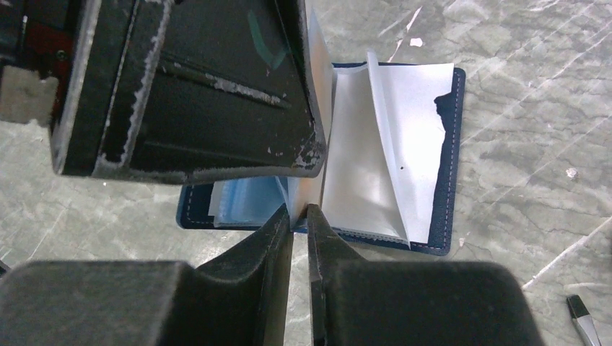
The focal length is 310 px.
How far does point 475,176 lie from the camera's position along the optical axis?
0.17 m

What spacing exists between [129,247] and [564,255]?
25.0 cm

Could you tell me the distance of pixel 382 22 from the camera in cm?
19.2

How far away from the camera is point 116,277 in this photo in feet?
0.10

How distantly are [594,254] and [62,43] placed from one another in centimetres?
22.8

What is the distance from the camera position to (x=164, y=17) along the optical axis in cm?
5.4

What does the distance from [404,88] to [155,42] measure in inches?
6.06

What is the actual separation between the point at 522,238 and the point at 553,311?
0.04m

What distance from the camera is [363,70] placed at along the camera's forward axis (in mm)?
187

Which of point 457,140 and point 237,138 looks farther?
point 457,140

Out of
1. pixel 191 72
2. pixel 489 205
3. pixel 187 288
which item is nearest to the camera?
pixel 187 288

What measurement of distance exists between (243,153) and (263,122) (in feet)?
0.04

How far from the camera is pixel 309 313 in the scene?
0.578 ft

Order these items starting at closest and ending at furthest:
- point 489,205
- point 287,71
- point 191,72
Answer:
point 191,72, point 287,71, point 489,205

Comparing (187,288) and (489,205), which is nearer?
(187,288)

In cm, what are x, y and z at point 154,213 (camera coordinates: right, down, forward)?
(-10.0, 2.7, 19.7)

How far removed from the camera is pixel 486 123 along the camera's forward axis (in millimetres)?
175

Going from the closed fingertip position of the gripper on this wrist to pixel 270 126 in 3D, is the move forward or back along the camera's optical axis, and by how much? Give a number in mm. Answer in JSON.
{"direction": "back", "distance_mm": 54}

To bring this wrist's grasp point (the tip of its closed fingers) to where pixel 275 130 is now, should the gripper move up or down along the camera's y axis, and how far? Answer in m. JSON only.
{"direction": "up", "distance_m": 0.031}

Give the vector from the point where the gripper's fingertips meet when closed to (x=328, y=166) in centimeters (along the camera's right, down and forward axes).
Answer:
(1.5, -2.2, 3.4)

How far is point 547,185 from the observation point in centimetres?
16.6

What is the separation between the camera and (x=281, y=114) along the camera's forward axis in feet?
0.32

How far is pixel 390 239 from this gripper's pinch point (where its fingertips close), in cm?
5.5

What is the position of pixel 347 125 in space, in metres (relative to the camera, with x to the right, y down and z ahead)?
(0.021, -0.027, 0.184)

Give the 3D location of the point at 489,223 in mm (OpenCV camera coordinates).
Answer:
(96, 28, 168)

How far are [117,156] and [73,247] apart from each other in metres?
0.20

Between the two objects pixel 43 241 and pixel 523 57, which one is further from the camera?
pixel 43 241
